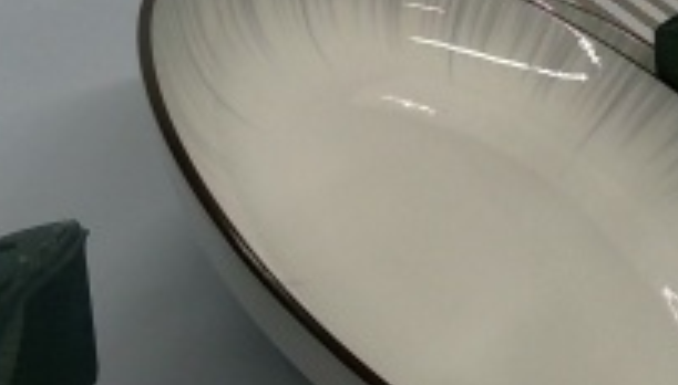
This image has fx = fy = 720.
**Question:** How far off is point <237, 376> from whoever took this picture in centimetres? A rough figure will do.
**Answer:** 17

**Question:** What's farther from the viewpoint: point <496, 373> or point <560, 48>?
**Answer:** point <560, 48>

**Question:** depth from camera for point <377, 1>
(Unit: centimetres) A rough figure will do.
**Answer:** 23

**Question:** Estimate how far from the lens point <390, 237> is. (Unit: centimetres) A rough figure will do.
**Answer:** 19

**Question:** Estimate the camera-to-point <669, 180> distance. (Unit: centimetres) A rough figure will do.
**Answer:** 23

